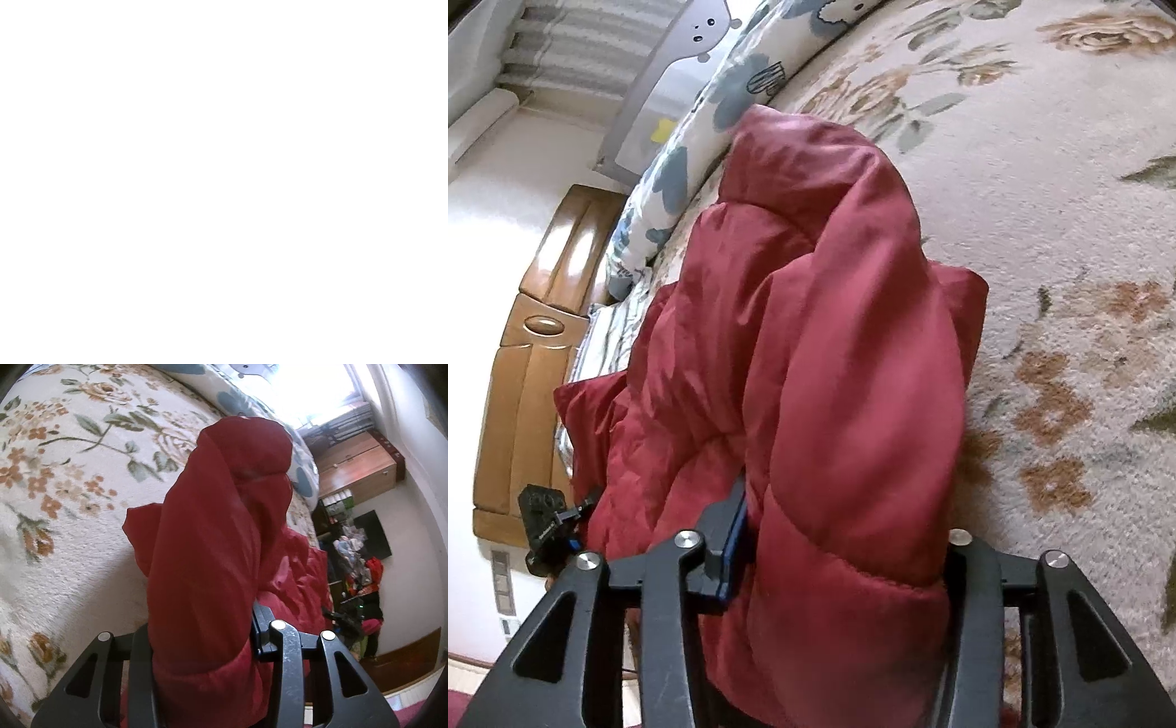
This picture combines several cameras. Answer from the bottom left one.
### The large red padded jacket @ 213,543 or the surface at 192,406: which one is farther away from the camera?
the surface at 192,406

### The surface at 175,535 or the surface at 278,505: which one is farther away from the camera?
the surface at 278,505

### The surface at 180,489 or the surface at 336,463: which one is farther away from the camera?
the surface at 336,463

